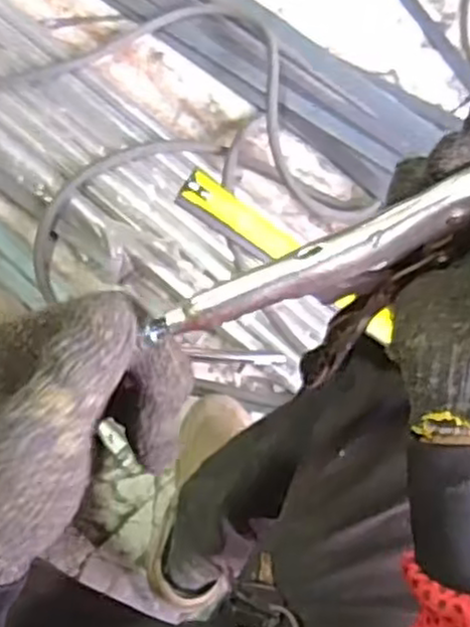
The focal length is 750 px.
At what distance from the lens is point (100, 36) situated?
3.501 ft

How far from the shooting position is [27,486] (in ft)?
0.88

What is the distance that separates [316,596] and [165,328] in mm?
231

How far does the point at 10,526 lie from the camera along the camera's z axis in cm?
27.8

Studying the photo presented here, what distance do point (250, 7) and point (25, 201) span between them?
1.372 feet

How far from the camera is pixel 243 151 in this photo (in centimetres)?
103.2

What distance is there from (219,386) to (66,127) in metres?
0.40

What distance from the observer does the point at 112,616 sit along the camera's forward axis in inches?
17.18

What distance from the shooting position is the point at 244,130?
103.3 cm

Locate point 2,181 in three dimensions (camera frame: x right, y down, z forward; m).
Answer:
(-0.308, -0.173, 1.008)

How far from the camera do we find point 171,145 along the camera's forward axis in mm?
1023

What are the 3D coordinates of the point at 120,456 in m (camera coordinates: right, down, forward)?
(-0.144, 0.180, 0.927)

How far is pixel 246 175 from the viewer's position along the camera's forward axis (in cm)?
102.4

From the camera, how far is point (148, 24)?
3.506 ft

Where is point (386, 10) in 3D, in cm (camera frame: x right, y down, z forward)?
(22.0, -43.4, 111.4)

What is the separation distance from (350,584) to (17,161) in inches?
29.96
